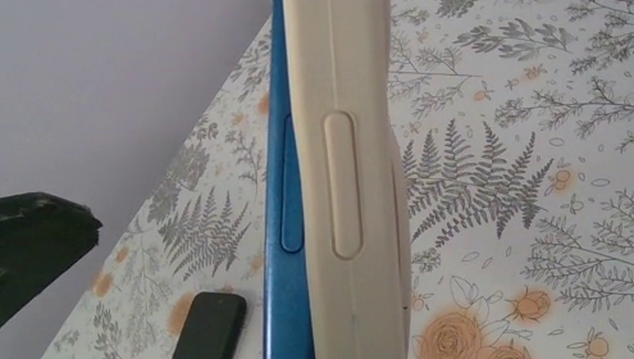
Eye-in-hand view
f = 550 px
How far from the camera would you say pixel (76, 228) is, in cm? Somewhere near 10.6 centimetres.
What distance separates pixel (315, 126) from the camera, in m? That's 0.068 metres.
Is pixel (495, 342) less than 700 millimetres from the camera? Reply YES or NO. YES
